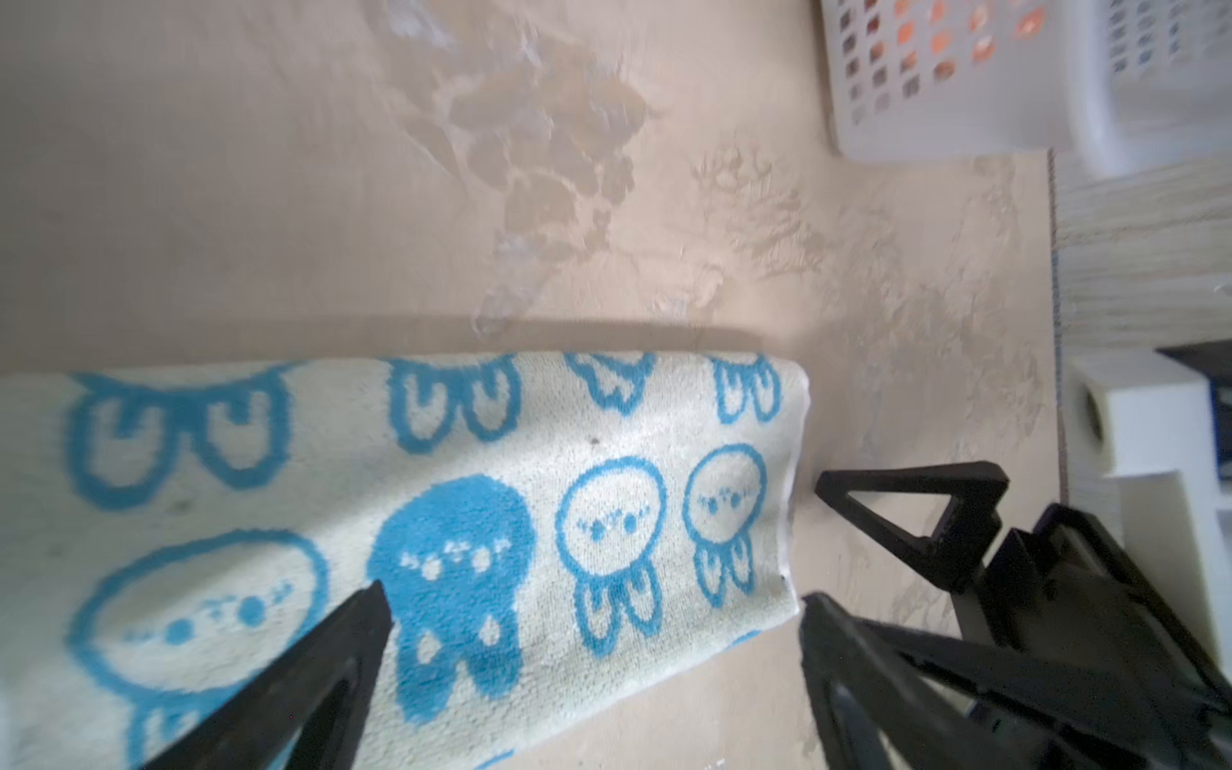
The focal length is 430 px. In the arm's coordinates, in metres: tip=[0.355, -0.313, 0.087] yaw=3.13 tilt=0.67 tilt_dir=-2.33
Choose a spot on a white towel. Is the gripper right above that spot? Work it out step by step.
White towel: pixel (558, 498)
Spot straight below the gripper: (506, 534)
Offset right in the picture ≈ 0.019 m
Offset up in the picture ≈ 0.009 m
Picture right, in the arm's axes = (cos(yaw), sin(yaw)) = (cos(3.13), sin(3.13)) = (-1.000, 0.012)
Picture up, in the arm's axes = (-sin(yaw), cos(yaw)) = (-0.012, -1.000)
Move = offset right · picture right + offset up · picture up = 0.019 · (-1.000, 0.012) + 0.009 · (-0.012, -1.000) = (-0.019, -0.009) m
Target = tip + move = (0.355, -0.313) + (-0.019, -0.009) = (0.336, -0.322) m
Length of the move = √((-0.019)² + (-0.009)²) = 0.021 m
Lined up (within 0.02 m)? 0.021 ≥ 0.02, so no
